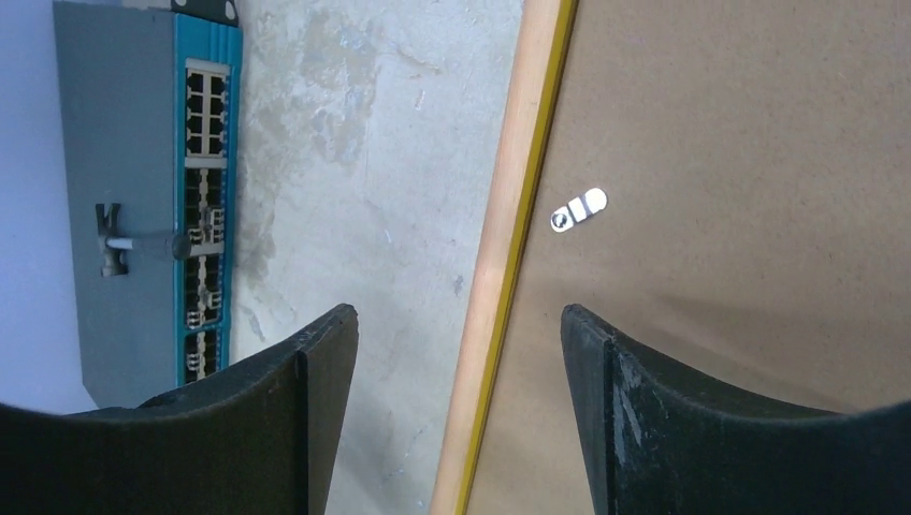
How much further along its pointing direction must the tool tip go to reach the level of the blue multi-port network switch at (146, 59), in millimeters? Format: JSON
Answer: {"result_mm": 236}
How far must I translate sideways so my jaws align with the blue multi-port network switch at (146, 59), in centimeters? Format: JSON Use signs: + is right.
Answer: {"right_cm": -22.3}
